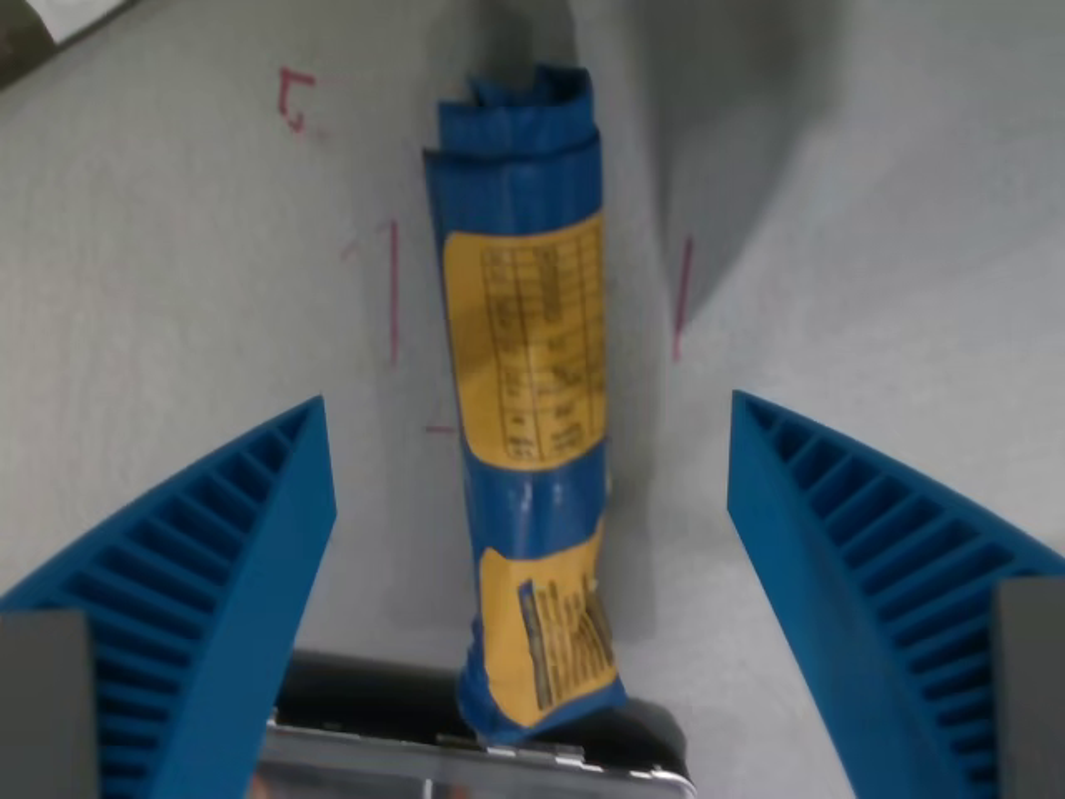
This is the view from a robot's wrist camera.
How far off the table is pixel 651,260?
0.0 cm
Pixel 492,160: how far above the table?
3.4 cm
